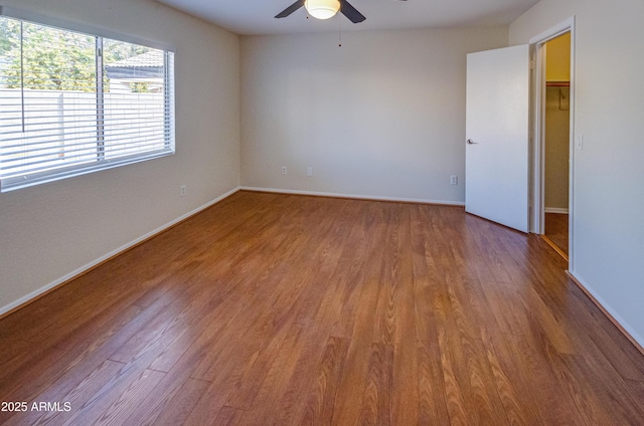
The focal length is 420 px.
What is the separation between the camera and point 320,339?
7.79 ft

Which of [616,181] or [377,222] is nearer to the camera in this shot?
[616,181]

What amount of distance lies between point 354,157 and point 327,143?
0.47 metres

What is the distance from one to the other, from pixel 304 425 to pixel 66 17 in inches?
128

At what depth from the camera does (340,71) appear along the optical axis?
6012 mm

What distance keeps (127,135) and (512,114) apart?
401 cm

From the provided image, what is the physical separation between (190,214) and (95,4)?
247cm

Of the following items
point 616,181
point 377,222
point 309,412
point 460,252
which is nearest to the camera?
point 309,412

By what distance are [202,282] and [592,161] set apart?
299 cm

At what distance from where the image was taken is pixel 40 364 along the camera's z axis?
2094mm

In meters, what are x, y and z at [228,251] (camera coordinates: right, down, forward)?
(-0.87, 0.36, 3.88)

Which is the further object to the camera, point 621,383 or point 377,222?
point 377,222

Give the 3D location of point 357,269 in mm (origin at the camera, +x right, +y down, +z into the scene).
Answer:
(296, 471, 3449)

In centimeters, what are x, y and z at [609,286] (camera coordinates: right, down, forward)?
(186, 48, 270)

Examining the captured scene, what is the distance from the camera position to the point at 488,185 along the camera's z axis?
501 cm

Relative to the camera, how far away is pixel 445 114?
5.71 m

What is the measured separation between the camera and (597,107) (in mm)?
2902

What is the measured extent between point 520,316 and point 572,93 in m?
1.89

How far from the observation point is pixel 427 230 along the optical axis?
4.63m

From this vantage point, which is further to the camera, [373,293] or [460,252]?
[460,252]

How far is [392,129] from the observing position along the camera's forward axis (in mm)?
5941

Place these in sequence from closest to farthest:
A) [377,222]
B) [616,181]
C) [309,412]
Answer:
[309,412], [616,181], [377,222]

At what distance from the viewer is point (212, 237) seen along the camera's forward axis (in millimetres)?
4312
